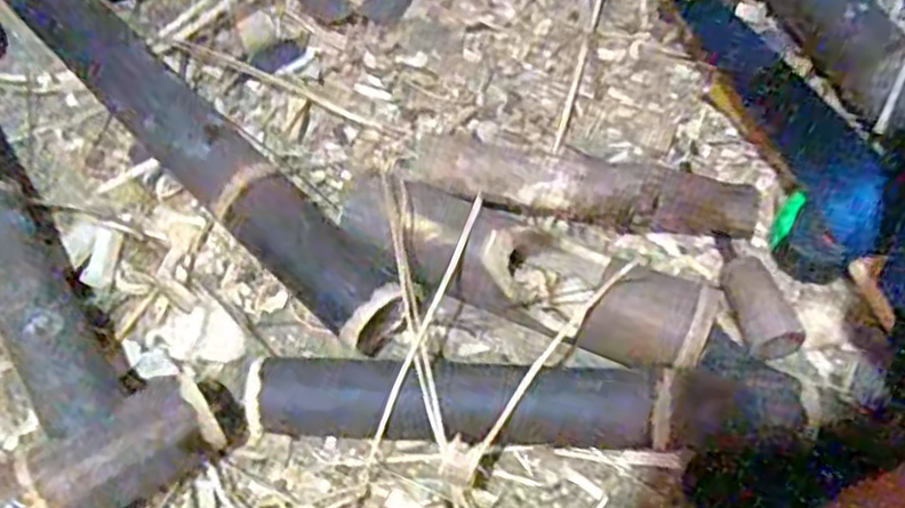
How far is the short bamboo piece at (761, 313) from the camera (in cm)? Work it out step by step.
Opposite edges: (733, 254), (785, 357)
Actual span ≈ 9.4 cm
Span in the image = sqrt((785 - 733)^2 + (357 - 254)^2) = 115 px
Focal length ≈ 800 px
Distance from the camera = focal length * actual span / span in the image = 800 * 9.4 / 115 = 65.4 cm
